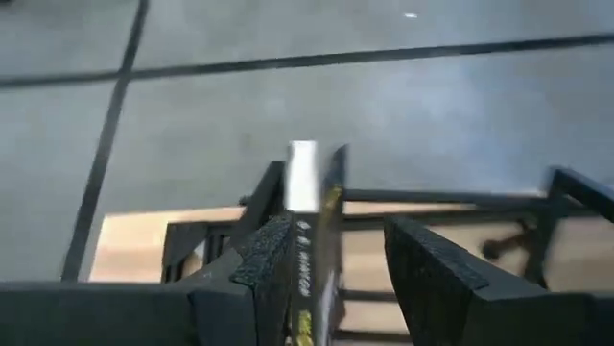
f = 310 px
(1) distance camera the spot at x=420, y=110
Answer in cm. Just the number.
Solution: 139
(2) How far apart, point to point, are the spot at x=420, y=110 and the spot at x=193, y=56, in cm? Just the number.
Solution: 124
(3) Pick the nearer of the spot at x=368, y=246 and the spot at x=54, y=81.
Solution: spot at x=368, y=246
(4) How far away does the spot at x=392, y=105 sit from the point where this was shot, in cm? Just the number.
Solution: 142
